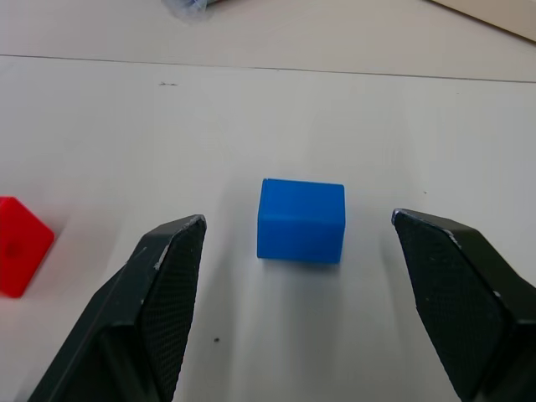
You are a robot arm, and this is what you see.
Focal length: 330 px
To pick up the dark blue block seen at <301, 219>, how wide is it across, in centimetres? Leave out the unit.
2.8
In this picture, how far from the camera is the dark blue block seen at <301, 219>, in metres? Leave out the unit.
0.107
